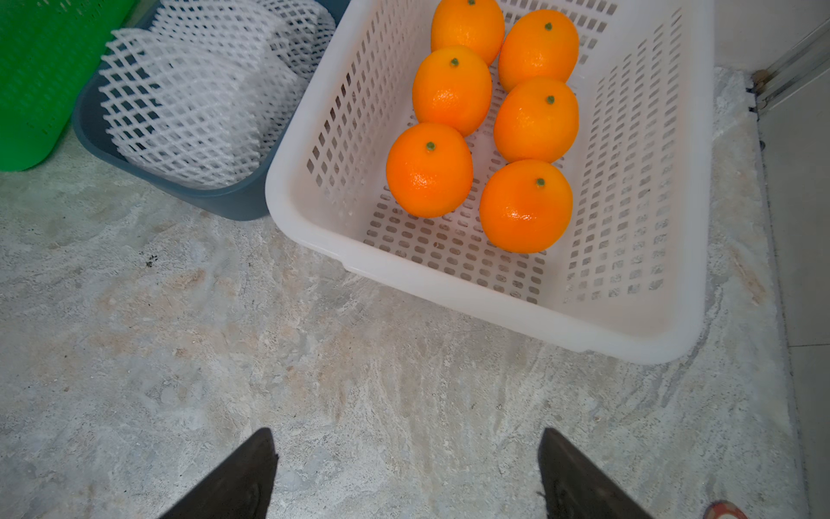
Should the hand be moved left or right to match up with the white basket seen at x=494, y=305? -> right
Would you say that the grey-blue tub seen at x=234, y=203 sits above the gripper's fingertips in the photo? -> yes
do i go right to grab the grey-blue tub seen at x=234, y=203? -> no
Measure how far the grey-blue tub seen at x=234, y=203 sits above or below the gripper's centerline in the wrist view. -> up by 3.1cm
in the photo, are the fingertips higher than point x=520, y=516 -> yes
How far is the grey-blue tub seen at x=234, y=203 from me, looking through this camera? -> 23.7cm
